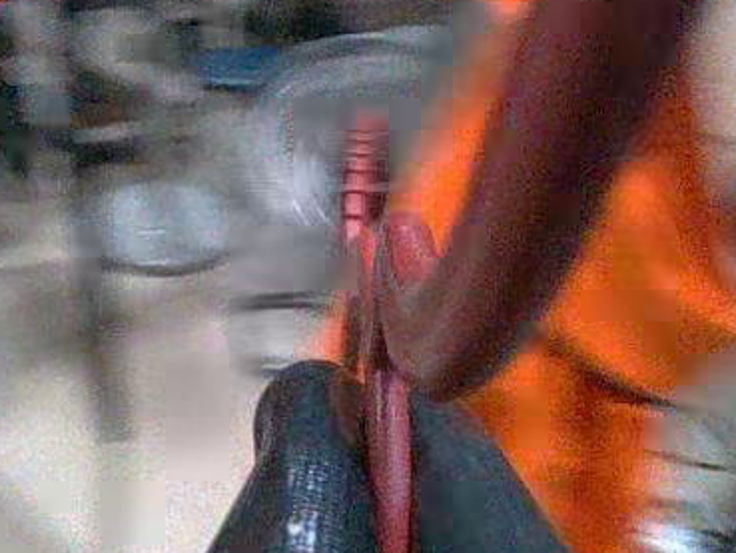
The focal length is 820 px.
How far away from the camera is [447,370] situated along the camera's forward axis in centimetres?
6.2

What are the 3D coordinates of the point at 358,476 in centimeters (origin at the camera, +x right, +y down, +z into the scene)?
(-0.1, 1.8, 7.2)

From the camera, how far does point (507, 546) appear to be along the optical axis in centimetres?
6.5

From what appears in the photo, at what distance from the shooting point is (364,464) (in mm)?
74

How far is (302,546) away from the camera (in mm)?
62

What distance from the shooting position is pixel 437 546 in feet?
0.215

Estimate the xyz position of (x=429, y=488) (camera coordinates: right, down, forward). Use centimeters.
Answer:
(0.5, 1.9, 7.2)

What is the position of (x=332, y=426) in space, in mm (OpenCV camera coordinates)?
(-4, 14, 76)

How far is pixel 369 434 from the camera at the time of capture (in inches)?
3.08

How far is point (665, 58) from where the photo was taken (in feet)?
0.217

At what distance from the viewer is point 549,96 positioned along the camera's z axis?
6.5 cm

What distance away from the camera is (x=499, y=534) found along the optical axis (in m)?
0.066

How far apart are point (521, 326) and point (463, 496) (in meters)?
0.016

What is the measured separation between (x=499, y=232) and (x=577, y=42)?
0.051 ft
